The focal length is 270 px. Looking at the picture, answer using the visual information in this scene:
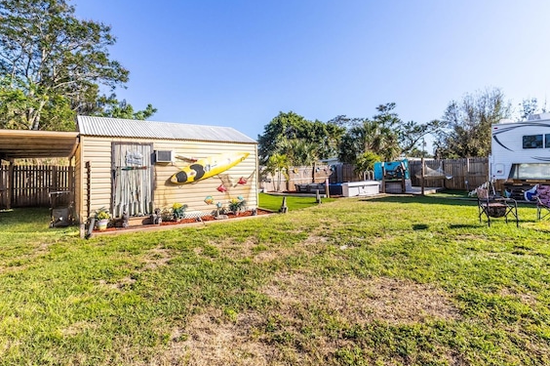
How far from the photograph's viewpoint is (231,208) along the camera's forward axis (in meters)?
9.08

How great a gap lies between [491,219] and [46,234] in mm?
11513

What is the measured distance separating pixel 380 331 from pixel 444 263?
2357 millimetres

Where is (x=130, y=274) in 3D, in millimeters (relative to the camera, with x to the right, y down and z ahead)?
(-2139, 1341, 3885)

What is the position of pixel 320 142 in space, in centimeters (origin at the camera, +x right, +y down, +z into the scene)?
(574, -520, 3419)

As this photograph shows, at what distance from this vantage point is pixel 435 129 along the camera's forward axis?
3138 cm

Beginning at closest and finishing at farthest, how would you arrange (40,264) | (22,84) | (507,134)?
(40,264)
(507,134)
(22,84)

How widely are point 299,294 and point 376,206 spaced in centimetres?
824

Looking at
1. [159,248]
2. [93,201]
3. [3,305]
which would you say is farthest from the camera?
[93,201]

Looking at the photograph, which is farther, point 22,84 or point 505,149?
point 22,84

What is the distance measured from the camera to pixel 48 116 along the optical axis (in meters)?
17.1

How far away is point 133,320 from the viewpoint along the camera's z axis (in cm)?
266

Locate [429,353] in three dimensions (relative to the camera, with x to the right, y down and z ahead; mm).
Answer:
(1223, 1352, 2221)

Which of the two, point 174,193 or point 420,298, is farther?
point 174,193

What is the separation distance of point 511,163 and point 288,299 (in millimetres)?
14335

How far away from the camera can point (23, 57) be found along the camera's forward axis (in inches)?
667

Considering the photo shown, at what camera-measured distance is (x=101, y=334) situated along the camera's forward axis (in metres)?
2.43

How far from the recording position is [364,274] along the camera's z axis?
152 inches

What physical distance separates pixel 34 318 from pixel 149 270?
4.79 feet

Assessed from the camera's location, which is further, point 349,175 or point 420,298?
point 349,175

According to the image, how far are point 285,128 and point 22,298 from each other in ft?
105

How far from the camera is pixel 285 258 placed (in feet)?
15.2

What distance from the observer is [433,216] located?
324 inches
